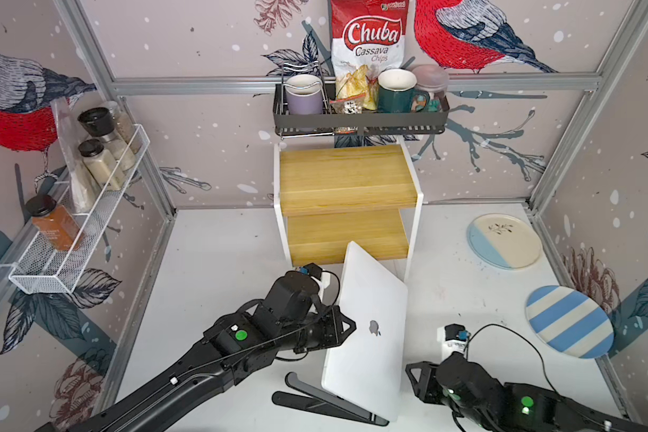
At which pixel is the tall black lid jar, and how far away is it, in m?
(98, 122), 0.789 m
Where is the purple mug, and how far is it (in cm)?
(305, 95), 82.2 cm
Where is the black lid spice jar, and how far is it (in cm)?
(98, 160), 77.1 cm
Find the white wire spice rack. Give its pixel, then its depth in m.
(64, 246), 0.666 m
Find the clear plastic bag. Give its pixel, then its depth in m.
(66, 111), 0.744 m
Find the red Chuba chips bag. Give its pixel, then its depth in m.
(369, 35), 0.801 m
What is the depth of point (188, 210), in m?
1.25
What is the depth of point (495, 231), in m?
1.16
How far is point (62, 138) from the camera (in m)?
0.66
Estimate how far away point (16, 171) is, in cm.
69.6
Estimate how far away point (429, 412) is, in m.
0.83
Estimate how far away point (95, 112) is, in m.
0.81
